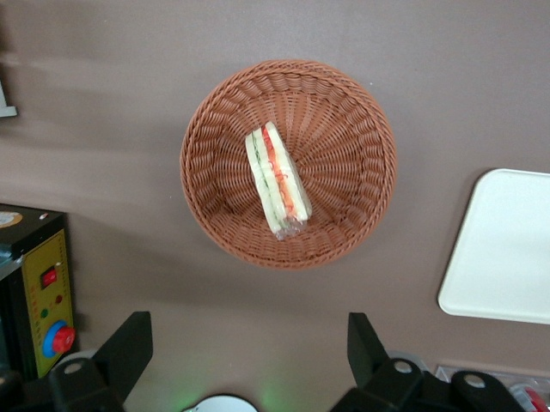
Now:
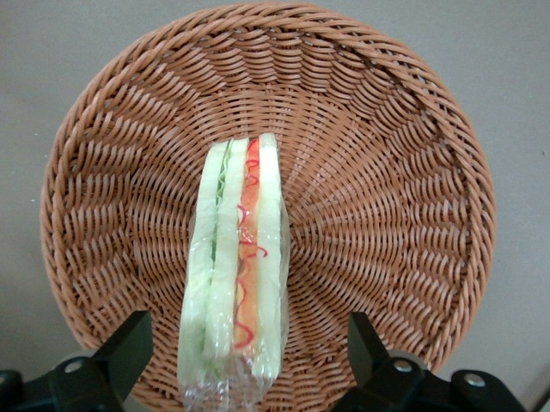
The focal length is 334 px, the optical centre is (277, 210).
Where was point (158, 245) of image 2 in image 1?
[238, 195]
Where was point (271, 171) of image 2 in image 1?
[277, 140]
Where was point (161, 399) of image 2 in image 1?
[269, 261]
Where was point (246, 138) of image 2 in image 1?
[259, 127]
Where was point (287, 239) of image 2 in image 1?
[295, 167]
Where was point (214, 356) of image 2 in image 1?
[281, 218]
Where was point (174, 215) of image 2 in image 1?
[240, 177]
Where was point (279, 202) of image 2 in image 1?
[285, 153]
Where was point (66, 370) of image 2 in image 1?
on the gripper
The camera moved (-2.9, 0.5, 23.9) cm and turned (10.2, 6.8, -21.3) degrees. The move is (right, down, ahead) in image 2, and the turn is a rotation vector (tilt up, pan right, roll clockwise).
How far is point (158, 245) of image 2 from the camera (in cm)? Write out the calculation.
Match in image 1: (238, 195)
Lens distortion: small
With the camera's turn undone = (238, 195) rotated by (-10.2, -6.8, 21.3) degrees = (195, 233)
Disparity in x = 195 - 158 = 37 px
Pixels from centre = 195 - 277 = -82 px
Depth = (focal length * move right - pixels from centre * move ahead) / disparity = (334 * (-2.9) - (-82) * 23.9) / 37 = (-968.6 - (-1959.8)) / 37 = 991.2 / 37 = 26.8 cm
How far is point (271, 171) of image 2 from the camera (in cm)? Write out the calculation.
Match in image 1: (277, 140)
Lens distortion: small
With the camera's turn undone = (277, 140) rotated by (-10.2, -6.8, 21.3) degrees = (253, 196)
Disparity in y = 196 - 171 = 25 px
Pixels from centre = 196 - 210 = -14 px
Depth = (focal length * move down - pixels from centre * move ahead) / disparity = (334 * 0.5 - (-14) * 23.9) / 25 = (167 - (-334.6)) / 25 = 501.6 / 25 = 20.1 cm
